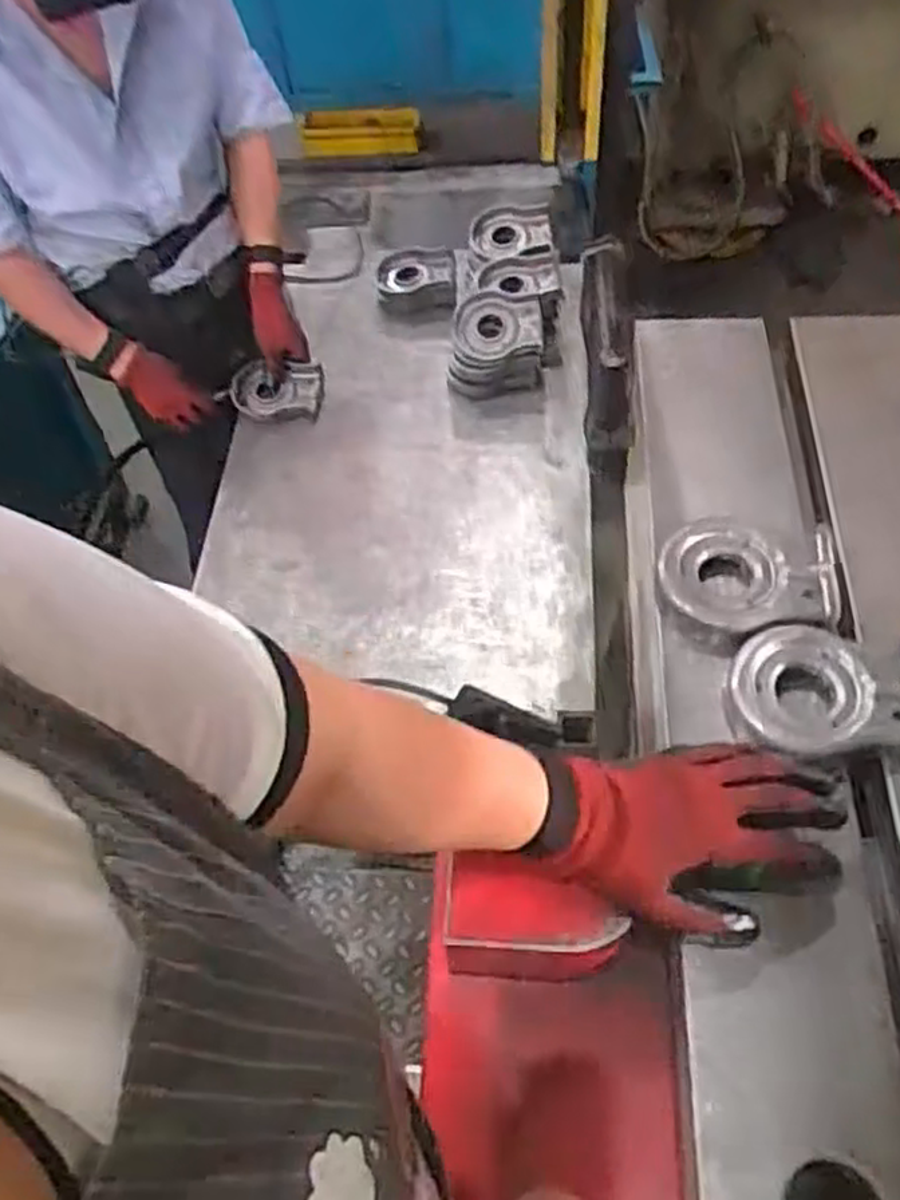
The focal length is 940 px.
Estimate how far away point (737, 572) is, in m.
0.67
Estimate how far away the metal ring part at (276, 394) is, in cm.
137.9
